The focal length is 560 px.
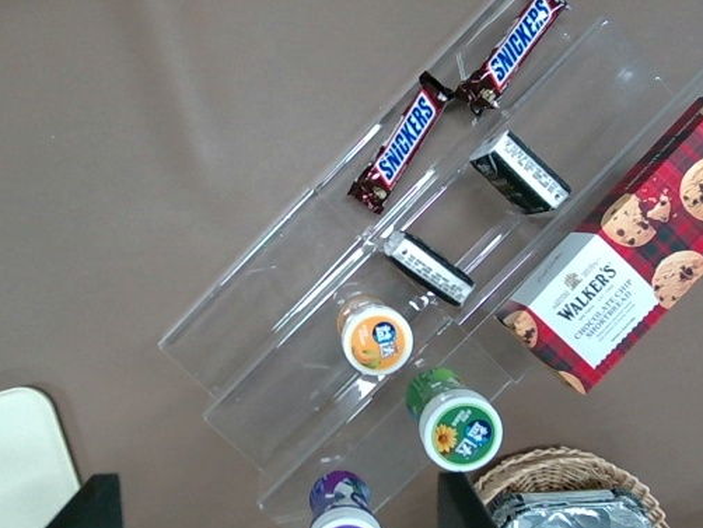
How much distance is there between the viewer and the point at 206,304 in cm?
56.8

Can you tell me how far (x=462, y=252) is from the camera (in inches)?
23.45

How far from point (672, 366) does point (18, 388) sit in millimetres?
696

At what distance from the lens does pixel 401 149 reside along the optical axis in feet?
1.688

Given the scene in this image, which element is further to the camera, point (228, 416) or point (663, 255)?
point (228, 416)

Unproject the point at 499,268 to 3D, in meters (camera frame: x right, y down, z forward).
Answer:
(0.155, 0.005, 0.594)

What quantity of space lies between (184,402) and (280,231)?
0.209 meters

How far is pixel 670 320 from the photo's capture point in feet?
2.025

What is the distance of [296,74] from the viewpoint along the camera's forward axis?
0.567 metres

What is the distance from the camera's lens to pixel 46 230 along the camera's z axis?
55.0 centimetres

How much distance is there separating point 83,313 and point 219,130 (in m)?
0.234

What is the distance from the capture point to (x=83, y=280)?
55.8 cm

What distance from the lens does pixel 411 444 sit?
1.929 feet

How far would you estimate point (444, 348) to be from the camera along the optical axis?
563 mm

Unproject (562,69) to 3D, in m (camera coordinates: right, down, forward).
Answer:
(0.212, -0.196, 0.585)

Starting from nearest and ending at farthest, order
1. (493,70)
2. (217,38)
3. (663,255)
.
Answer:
(663,255) < (493,70) < (217,38)

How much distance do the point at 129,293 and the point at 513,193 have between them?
386 mm

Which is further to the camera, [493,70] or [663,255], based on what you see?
[493,70]

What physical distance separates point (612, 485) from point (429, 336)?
0.781ft

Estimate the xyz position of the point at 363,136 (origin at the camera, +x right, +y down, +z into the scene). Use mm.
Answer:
(12, -130, 575)

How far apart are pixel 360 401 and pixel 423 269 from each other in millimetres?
169

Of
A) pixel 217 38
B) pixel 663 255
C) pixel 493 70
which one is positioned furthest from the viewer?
pixel 217 38
